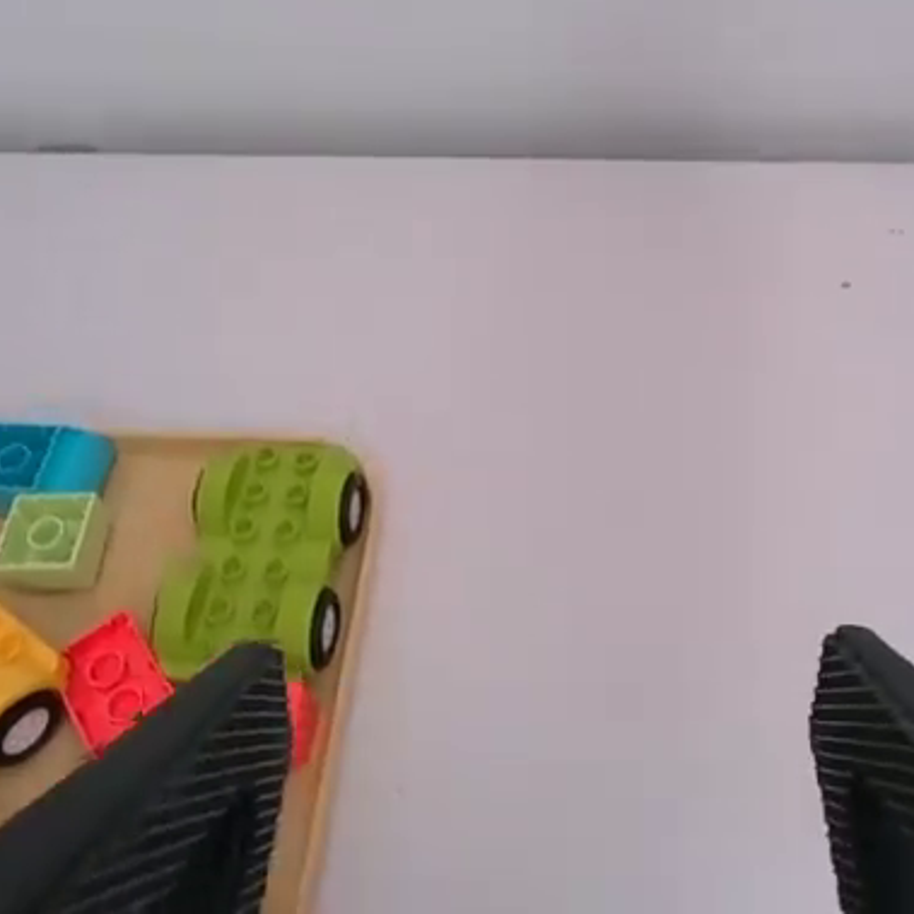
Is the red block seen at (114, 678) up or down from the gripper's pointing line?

Down.

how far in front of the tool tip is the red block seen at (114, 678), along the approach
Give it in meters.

0.172 m.

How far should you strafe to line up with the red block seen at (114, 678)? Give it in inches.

Left by 6.0 in.

